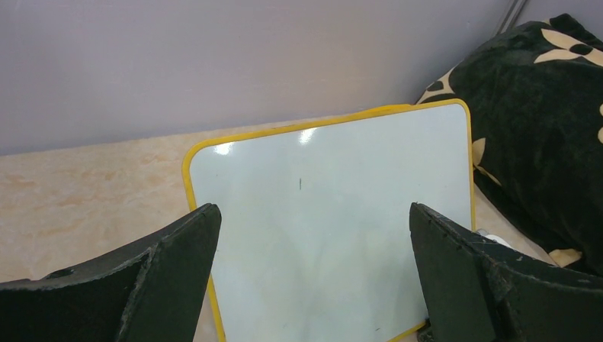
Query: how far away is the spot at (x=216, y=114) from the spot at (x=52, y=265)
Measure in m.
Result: Best guess: 0.367 meters.
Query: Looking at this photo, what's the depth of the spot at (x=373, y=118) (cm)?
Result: Maybe 33.9 centimeters.
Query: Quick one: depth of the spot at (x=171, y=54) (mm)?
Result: Approximately 564 millimeters.
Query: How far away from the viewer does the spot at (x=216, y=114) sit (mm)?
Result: It's roughly 675 millimeters from the lens.
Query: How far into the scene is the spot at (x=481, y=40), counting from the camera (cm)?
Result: Maybe 80.9 centimeters.
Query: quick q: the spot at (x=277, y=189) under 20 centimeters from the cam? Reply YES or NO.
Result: NO
